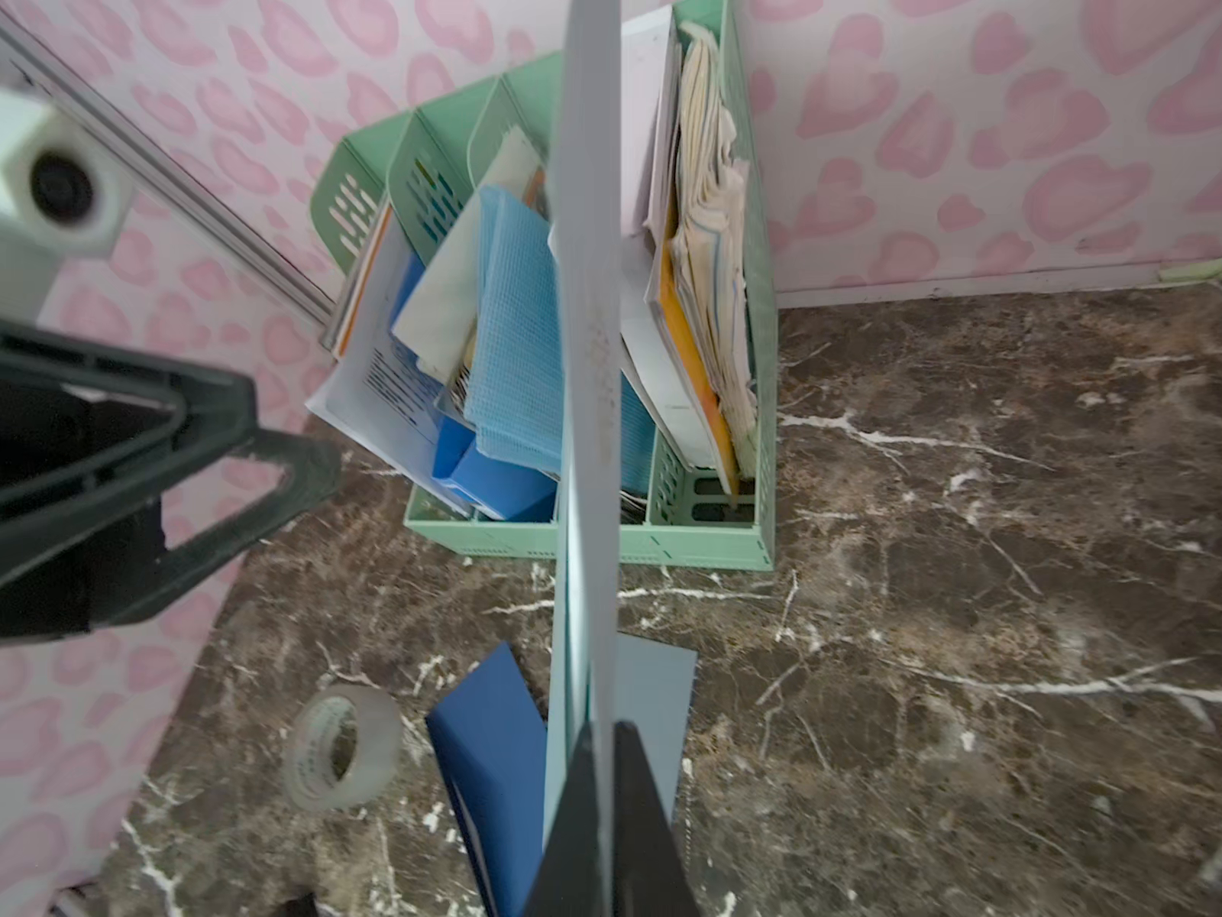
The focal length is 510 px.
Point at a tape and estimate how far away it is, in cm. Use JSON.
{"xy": [316, 791], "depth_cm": 47.2}
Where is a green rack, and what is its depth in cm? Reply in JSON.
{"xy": [418, 157], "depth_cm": 40.0}
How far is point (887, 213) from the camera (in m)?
0.451
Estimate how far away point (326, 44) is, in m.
0.445
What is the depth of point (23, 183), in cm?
13.4
